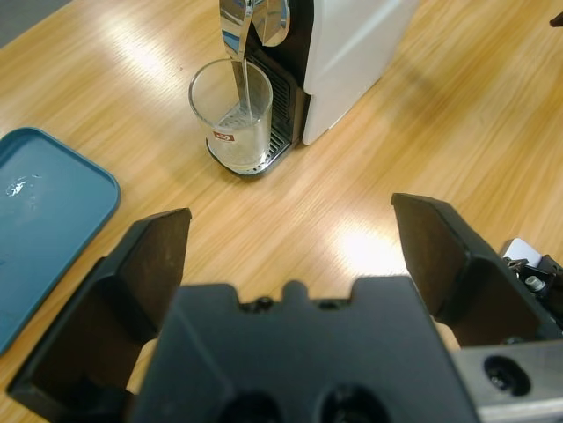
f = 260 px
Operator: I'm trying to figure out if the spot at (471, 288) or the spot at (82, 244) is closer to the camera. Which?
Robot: the spot at (471, 288)
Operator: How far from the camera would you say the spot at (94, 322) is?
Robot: approx. 2.7 inches
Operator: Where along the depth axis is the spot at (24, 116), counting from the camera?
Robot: approx. 12.4 inches
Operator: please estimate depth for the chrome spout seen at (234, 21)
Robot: approx. 7.1 inches
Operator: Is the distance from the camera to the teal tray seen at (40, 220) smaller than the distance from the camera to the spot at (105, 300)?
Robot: no
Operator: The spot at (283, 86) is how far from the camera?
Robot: approx. 9.1 inches
